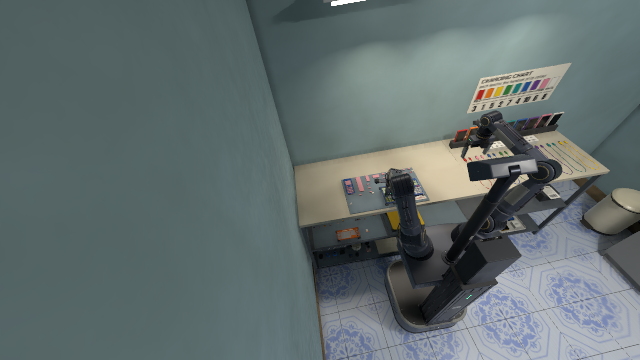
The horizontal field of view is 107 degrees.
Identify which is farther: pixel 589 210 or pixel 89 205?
pixel 589 210

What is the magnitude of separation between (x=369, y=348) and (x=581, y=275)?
1.789 metres

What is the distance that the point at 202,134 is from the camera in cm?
41.5

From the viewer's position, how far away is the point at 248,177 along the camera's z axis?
64.5cm

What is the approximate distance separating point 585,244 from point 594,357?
2.983 ft

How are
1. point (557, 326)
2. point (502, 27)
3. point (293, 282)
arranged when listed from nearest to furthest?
point (293, 282), point (502, 27), point (557, 326)

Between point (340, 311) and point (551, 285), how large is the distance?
1.671 m

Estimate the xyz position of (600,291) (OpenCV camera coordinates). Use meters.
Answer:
(2.131, 0.847, 1.824)

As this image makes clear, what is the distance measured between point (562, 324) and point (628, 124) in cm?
172.3

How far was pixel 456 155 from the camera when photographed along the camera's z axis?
5.814 feet

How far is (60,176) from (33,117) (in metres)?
0.042

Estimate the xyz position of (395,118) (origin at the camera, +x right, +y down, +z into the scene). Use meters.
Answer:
(0.530, -0.432, 1.684)

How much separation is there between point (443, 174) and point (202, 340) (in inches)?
67.34

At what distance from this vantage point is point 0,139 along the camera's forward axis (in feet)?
0.473

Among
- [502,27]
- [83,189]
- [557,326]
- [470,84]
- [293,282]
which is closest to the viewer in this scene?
[83,189]

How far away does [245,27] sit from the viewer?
973mm

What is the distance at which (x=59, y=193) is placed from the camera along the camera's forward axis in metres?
0.171

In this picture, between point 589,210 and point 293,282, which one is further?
point 589,210

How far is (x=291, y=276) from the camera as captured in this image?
101.9cm

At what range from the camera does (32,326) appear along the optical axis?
0.471 feet

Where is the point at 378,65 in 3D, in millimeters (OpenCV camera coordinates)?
(339, -664, 1391)

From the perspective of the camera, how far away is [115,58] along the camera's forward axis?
247mm

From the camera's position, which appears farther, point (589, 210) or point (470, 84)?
point (589, 210)
